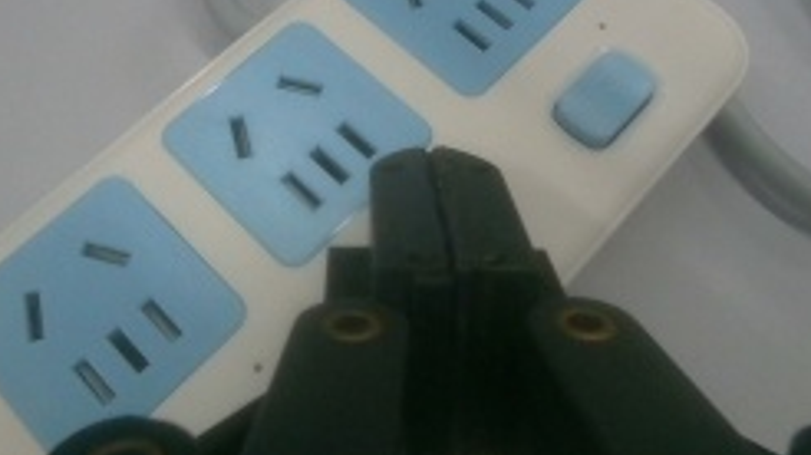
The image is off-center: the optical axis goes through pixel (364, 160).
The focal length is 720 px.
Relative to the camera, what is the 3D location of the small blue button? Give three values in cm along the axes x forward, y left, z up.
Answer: (12.4, -4.3, 1.2)
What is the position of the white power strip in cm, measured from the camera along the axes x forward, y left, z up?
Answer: (12.9, -2.4, 2.2)
